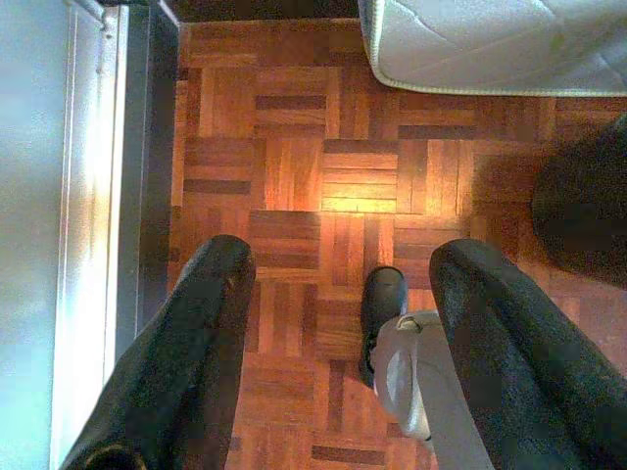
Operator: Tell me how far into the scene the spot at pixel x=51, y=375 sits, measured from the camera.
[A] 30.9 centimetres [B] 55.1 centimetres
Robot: B
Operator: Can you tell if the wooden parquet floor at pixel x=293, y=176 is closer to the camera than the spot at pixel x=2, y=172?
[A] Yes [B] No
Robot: B
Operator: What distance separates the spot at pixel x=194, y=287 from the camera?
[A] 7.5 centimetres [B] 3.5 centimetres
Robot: A
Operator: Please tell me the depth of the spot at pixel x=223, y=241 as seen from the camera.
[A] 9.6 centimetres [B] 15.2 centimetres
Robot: A
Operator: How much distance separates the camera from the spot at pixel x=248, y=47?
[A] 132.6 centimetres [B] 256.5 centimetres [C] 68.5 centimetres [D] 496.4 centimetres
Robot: C
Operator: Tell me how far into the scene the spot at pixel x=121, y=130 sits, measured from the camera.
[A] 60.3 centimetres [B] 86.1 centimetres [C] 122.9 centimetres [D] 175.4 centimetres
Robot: A
